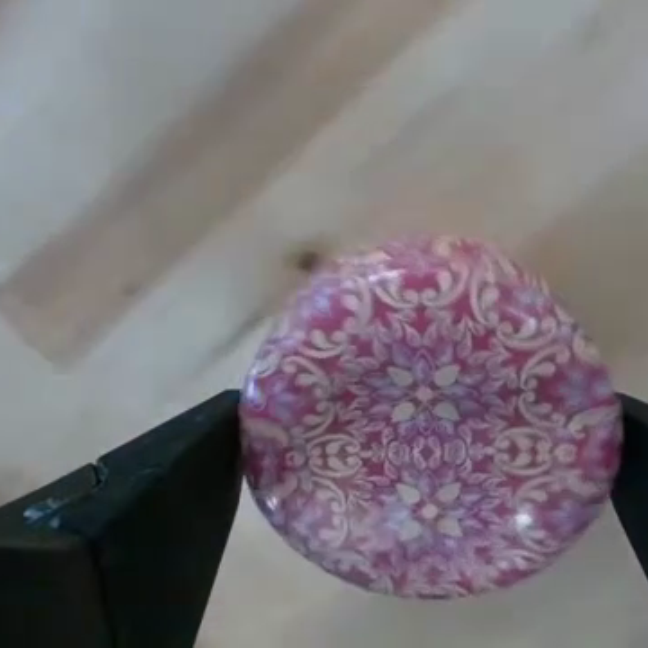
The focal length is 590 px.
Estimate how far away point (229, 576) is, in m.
0.16
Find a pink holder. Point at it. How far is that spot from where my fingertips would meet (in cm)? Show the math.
Where the fingertips would meet: pixel (427, 432), depth ~ 11.0 cm
Pink holder: pixel (431, 411), depth ~ 8.7 cm
Forward = object depth - fingertip depth = 8.7 - 11.0 = -2.3 cm
Right of the fingertips ~ -0.1 cm
Down from the fingertips ~ -0.7 cm
Total distance = sqrt(forward**2 + right**2 + down**2) = sqrt((-2.3)**2 + (-0.1)**2 + (-0.7)**2) = 2.4 cm
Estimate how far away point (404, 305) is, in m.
0.08
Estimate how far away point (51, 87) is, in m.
0.12
